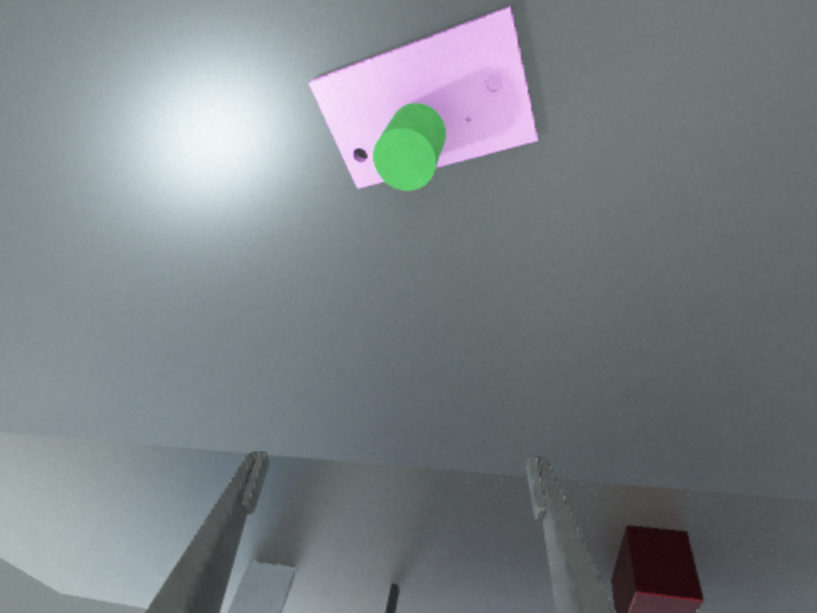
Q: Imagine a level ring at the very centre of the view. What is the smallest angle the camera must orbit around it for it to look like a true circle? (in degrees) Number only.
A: 43
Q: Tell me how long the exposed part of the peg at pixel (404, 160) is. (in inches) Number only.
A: 2
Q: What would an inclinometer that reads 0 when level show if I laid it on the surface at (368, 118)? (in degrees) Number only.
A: 0
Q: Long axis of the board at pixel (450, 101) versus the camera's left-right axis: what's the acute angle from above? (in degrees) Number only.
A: 21
